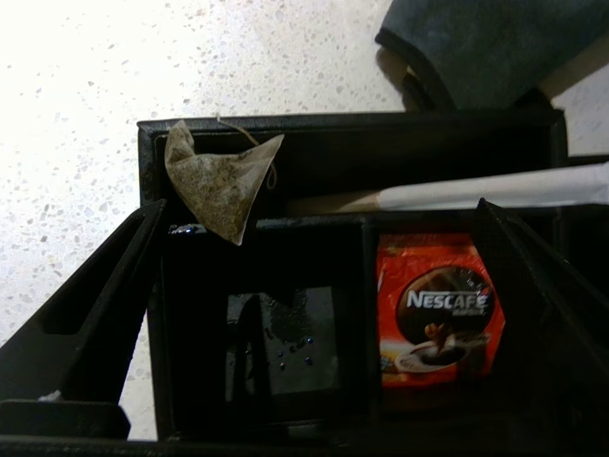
Q1. What is the distance between the camera and the low black compartment tray at (352, 136)?
A1. 0.153 meters

Q2. What is the distance between the camera and the spot at pixel (603, 185)?
A2. 0.148 meters

Q3. What is the distance between the camera and the pyramid paper tea bag at (215, 180)?
A3. 0.133 meters

Q4. What is the distance between the camera and the spot at pixel (335, 180)?
A4. 0.186 meters

Q5. What is the distance between the camera and the spot at pixel (319, 405)?
A5. 0.198 meters

Q6. What is the distance between the camera and the spot at pixel (59, 23)?
A6. 0.244 meters

